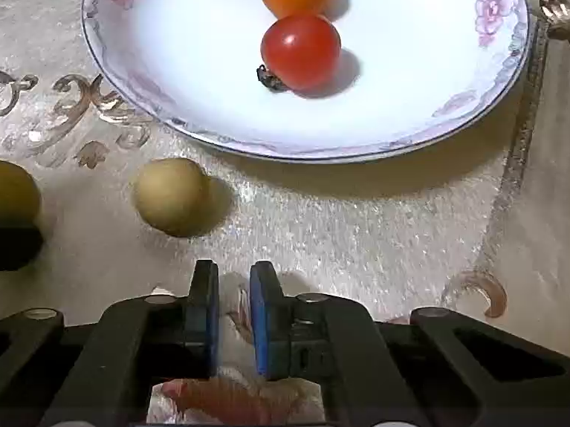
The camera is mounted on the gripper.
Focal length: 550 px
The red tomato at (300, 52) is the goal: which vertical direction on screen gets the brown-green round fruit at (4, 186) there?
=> Up
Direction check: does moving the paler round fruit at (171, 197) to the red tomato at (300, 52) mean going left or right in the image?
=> Right
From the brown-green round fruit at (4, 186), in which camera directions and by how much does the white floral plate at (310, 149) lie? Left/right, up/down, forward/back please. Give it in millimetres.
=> Right: 98 millimeters, then up: 12 millimeters, then back: 1 millimeter
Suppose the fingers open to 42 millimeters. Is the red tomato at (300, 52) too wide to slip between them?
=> Nope
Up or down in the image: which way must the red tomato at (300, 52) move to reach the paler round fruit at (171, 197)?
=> Down
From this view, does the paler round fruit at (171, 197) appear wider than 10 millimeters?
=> Yep
